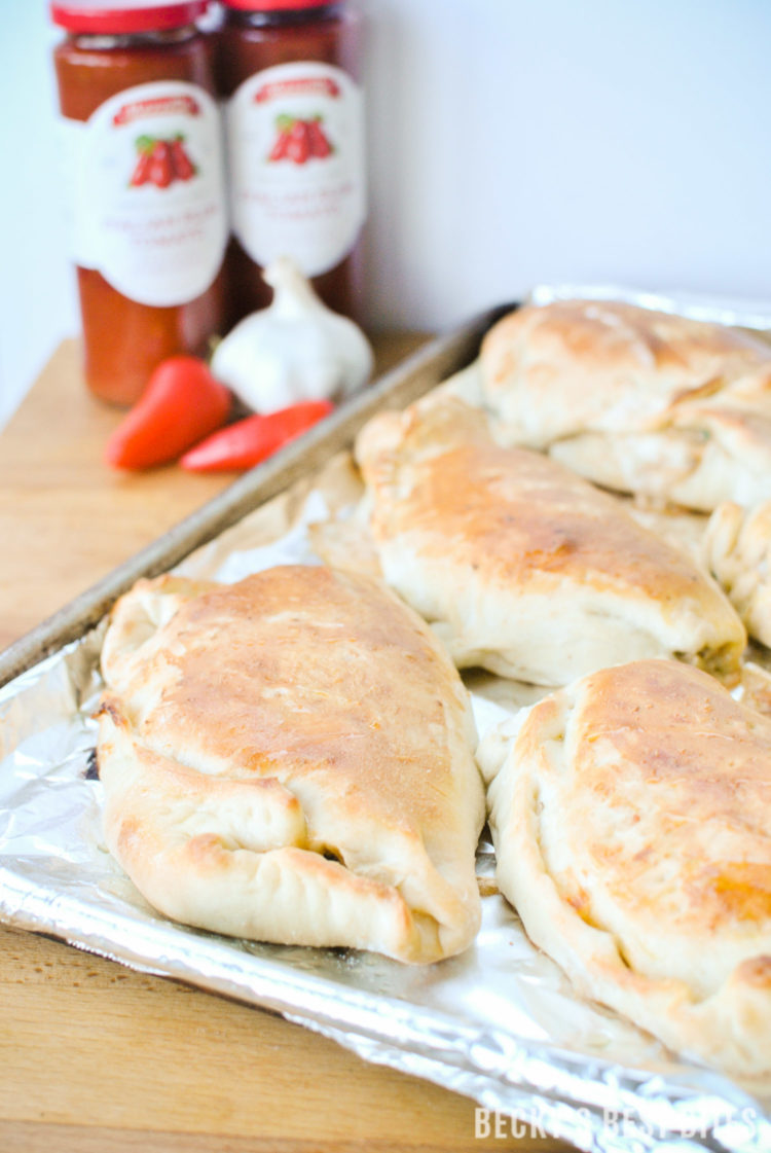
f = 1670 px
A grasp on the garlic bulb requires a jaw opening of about six centimetres.
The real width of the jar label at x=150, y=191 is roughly five centimetres.
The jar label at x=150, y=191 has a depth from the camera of fifty-seven centimetres.
